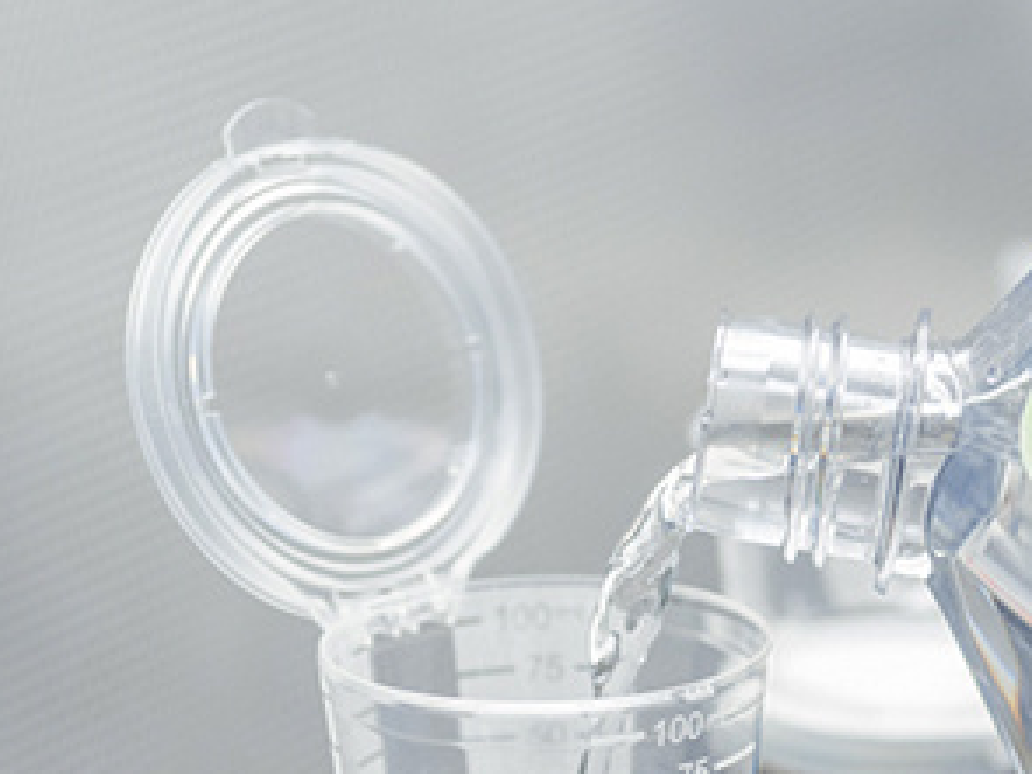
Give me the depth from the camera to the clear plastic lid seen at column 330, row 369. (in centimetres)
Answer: 70 centimetres.
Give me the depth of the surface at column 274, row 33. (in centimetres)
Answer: 80 centimetres.
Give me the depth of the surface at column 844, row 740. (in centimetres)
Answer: 77 centimetres.
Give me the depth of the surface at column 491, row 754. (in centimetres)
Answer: 67 centimetres.
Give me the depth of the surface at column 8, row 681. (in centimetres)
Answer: 79 centimetres.
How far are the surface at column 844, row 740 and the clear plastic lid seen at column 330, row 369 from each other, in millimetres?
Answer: 116 millimetres.
